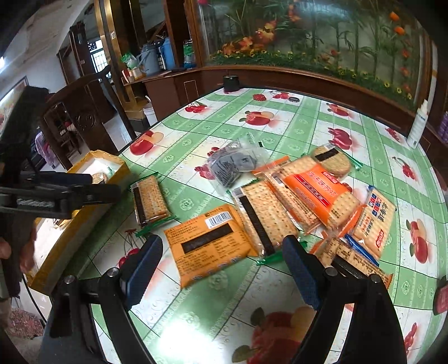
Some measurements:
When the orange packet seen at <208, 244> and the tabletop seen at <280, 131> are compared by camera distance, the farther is the tabletop.
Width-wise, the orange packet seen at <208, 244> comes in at 84mm.
